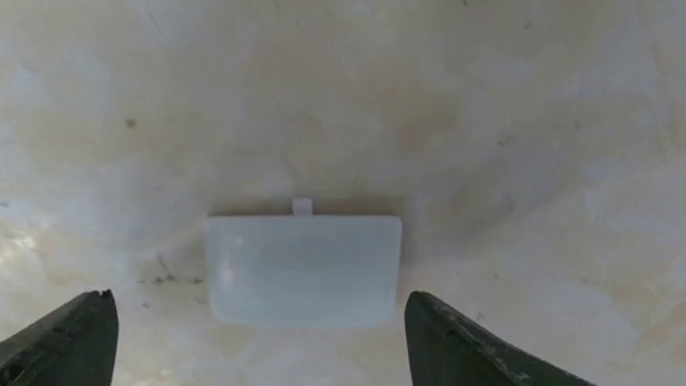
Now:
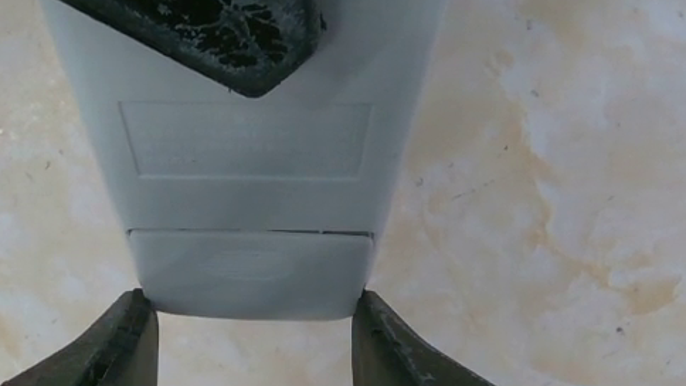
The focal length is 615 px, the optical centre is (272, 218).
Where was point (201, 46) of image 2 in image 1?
moved
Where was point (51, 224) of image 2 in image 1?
out of view
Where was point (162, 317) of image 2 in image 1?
[174, 133]
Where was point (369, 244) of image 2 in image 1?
moved
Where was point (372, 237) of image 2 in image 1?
moved
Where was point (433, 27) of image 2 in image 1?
moved
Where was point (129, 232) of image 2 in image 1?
moved
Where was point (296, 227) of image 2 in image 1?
moved
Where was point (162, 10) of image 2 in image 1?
moved
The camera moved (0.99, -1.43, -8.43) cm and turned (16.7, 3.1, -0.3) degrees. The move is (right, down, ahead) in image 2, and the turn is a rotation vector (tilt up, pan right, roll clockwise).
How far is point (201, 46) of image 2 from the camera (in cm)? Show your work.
Same point in image 1: it moved, so can't triangulate
Depth by eye ≈ 6.7 cm
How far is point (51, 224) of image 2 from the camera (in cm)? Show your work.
Same point in image 1: out of view, so can't triangulate
Depth by eye ≈ 21.2 cm
